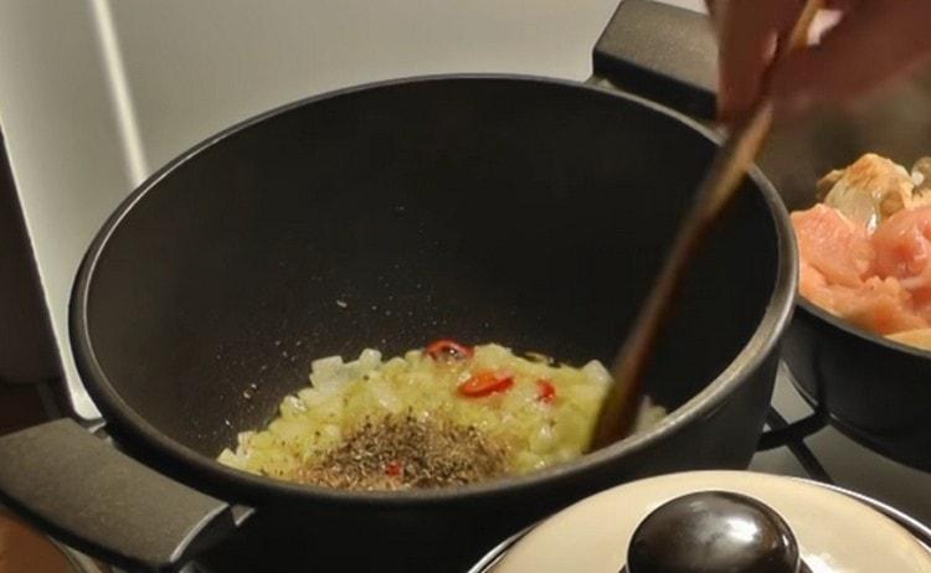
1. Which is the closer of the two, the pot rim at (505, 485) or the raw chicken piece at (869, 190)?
pot rim
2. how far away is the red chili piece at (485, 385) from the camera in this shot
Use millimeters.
861
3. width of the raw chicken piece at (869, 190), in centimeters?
3.7
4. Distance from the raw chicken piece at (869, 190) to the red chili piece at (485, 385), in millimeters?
168
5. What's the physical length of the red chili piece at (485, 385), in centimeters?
2.1
